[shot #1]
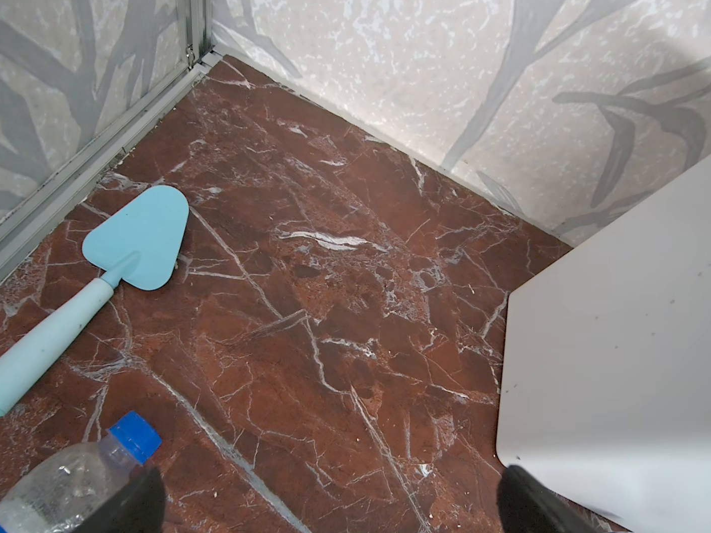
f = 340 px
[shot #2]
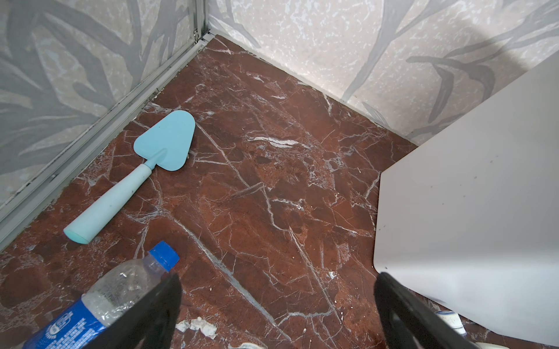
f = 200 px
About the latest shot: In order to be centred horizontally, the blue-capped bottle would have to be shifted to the right.
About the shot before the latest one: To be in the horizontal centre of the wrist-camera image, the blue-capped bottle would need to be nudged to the right.
